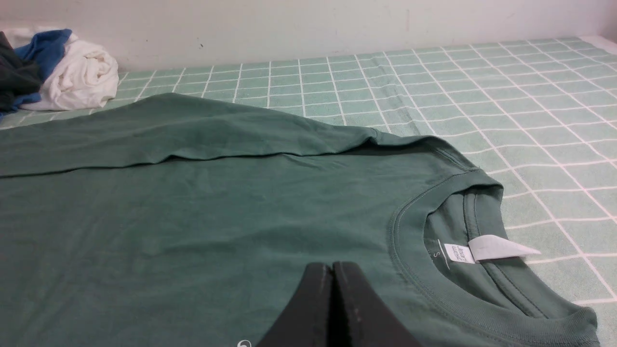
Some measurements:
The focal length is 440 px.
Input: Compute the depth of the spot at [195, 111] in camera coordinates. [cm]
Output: About 57.5 cm
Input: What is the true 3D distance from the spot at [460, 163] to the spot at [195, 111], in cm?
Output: About 34.1 cm
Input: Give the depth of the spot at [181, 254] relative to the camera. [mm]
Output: About 350 mm
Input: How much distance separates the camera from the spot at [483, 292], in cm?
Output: About 29.7 cm
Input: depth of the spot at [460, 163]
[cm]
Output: About 43.2 cm
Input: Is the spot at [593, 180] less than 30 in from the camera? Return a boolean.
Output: True
